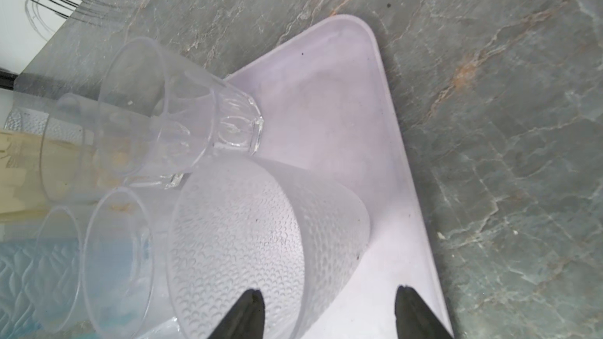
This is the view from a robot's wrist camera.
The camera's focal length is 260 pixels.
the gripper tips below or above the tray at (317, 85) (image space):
Below.
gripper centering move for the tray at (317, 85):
Left 0.2 in; up 1.5 in.
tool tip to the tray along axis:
5.7 in.
